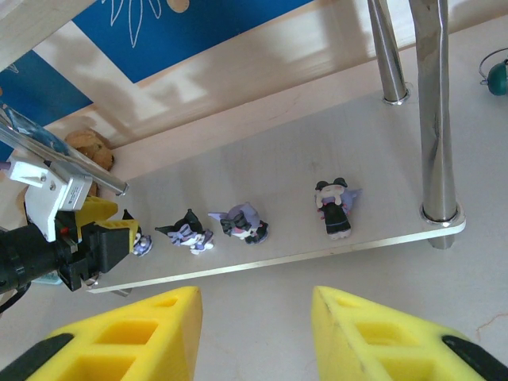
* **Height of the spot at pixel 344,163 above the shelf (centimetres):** 0.0
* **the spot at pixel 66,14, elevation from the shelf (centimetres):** 27.1
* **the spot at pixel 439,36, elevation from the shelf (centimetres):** 17.9
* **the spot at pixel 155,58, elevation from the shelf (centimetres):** 8.7
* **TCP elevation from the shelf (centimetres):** 20.5
